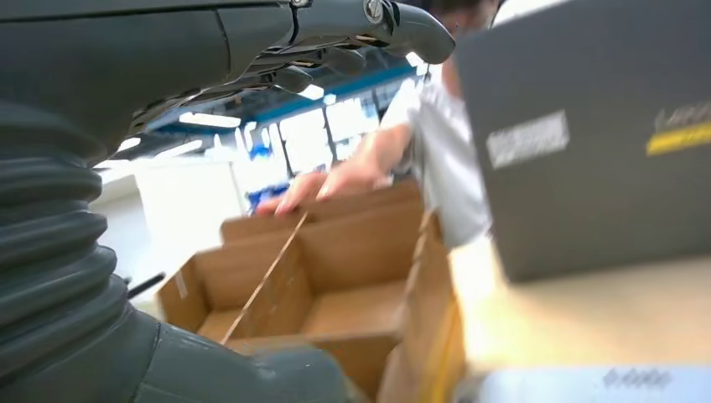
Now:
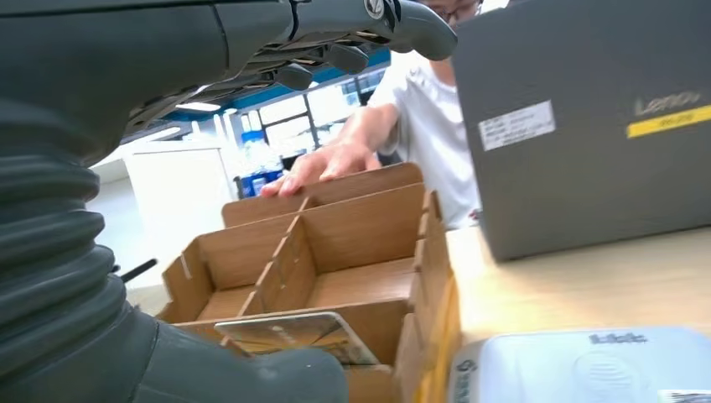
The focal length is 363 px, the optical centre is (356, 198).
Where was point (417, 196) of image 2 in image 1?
[415, 217]
